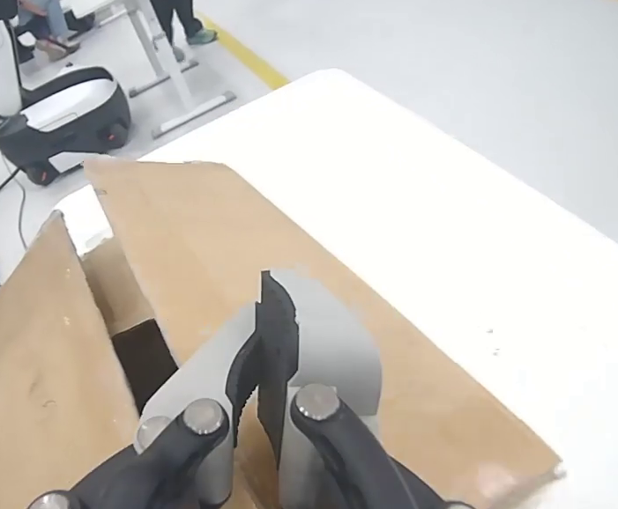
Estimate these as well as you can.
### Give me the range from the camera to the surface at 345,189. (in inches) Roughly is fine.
Roughly 21 in from the viewpoint.

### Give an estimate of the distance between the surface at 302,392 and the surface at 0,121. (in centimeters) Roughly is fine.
About 242 cm, straight-line.

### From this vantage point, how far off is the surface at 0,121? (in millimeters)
Maybe 1891 mm.

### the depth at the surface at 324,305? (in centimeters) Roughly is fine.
The surface at 324,305 sits about 10 cm away.

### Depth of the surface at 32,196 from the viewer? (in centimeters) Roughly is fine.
Somewhere near 206 cm.

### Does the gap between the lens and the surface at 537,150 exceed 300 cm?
no

